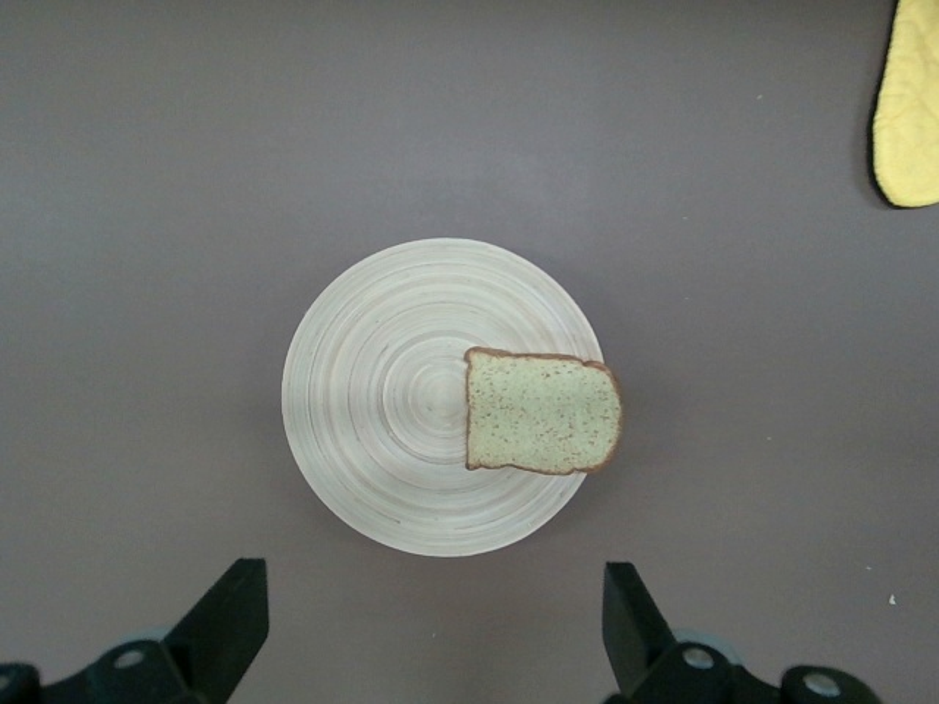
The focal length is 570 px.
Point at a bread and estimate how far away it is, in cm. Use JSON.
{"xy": [546, 411], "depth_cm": 51.7}
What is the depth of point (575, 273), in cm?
54.7
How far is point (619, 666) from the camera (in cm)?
13.0
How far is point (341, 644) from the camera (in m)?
0.60
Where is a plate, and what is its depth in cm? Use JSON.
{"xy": [373, 395], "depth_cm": 55.0}
